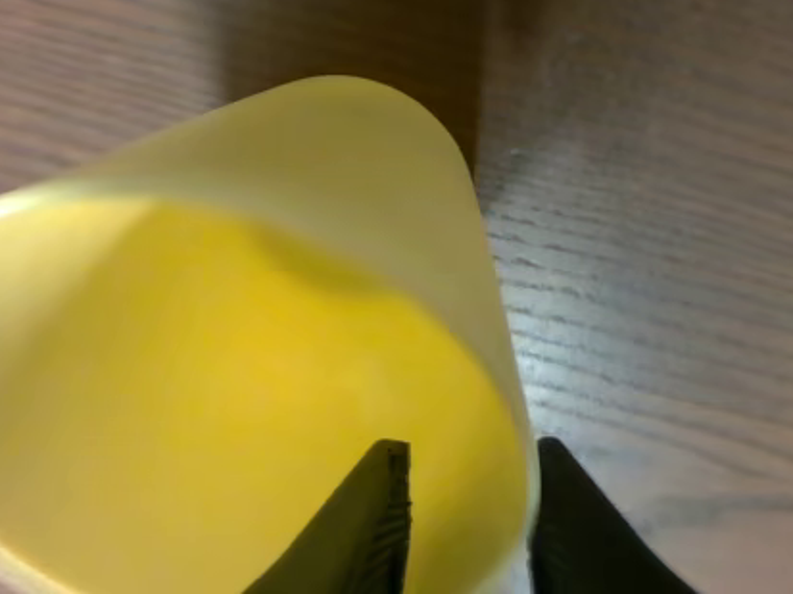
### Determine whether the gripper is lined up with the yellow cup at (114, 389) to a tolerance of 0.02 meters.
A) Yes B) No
B)

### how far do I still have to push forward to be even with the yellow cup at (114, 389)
0.010 meters

